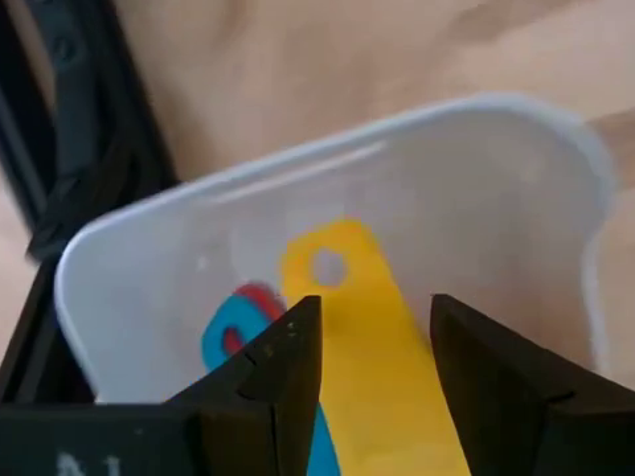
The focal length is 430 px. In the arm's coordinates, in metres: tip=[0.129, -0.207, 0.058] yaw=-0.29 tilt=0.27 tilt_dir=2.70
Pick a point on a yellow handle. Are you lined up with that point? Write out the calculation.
Yellow handle: pixel (360, 304)
Going straight down, the gripper lands at: (378, 302)
Error right in the image ≈ -0.005 m
Error up in the image ≈ 0.000 m
Image right, in the arm's axes = (cos(yaw), sin(yaw)) = (cos(-0.29), sin(-0.29)) = (0.958, -0.286)
Image up, in the arm's axes = (-sin(yaw), cos(yaw)) = (0.286, 0.958)
Move = error right × image right + error up × image up = -0.005 × (0.958, -0.286) + 0.000 × (0.286, 0.958) = (-0.005, 0.001) m
Target = tip + move = (0.129, -0.207) + (-0.005, 0.001) = (0.124, -0.206) m
Distance to move = √((-0.005)² + 0.001²) = 0.005 m
Lined up (within 0.02 m)? 0.005 < 0.02, so yes
